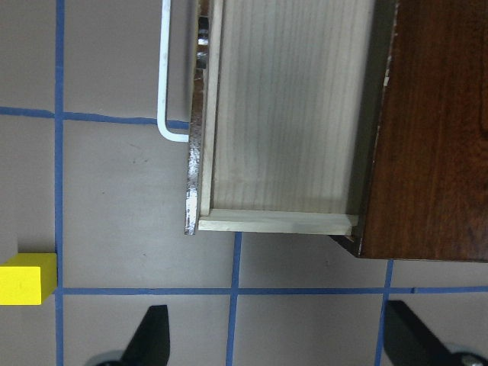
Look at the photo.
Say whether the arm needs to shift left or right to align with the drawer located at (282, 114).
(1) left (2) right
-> 2
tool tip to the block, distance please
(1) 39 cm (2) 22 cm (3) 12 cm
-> 1
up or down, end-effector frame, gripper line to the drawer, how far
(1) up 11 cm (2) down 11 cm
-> 1
